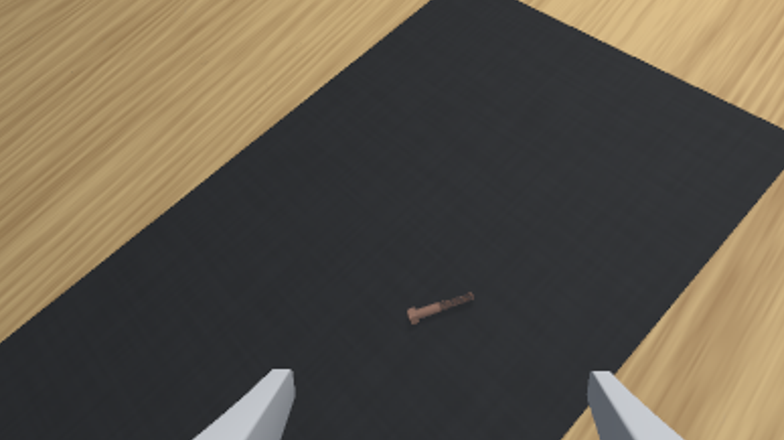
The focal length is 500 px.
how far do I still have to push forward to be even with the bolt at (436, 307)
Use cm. Roughly 7.3 centimetres.
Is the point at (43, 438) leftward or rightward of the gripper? Left.
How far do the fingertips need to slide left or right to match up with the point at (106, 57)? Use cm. 22.1 centimetres left.
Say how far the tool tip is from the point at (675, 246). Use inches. Roughly 5.0 inches.
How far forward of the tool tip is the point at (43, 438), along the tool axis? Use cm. Roughly 5.8 centimetres.
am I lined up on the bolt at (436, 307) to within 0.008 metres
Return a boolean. False
